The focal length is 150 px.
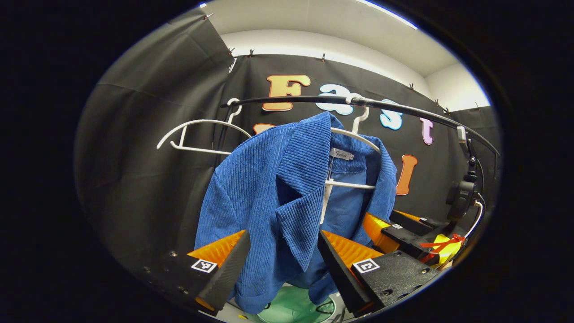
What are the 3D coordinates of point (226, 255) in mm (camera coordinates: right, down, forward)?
(-47, 81, 83)

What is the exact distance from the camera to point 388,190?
0.805ft

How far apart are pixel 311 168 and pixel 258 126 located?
726mm

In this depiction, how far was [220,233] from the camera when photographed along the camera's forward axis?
6.92 inches

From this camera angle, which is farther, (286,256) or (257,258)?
(286,256)

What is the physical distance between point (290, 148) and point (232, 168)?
0.258 ft

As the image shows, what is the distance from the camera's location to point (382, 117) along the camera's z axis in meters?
0.674

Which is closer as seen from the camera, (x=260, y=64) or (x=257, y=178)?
(x=257, y=178)

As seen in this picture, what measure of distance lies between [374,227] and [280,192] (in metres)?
0.152

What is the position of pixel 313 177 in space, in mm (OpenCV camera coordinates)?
(35, 22, 184)

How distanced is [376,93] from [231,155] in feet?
3.199

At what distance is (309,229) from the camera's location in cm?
19.2

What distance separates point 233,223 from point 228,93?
1.054 m

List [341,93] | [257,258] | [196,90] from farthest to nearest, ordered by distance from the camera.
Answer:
[341,93] → [196,90] → [257,258]

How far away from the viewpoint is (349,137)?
0.267 m

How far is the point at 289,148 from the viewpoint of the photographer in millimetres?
183

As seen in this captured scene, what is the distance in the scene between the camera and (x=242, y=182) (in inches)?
7.29

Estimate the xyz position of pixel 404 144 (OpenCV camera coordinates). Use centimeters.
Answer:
(69.6, -12.5, 63.2)

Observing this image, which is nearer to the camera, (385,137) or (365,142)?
(365,142)

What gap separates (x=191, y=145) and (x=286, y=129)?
0.743 metres

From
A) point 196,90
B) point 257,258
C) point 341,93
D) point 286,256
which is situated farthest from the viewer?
point 341,93

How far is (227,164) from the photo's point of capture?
17.0 cm

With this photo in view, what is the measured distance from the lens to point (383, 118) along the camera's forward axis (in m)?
0.672
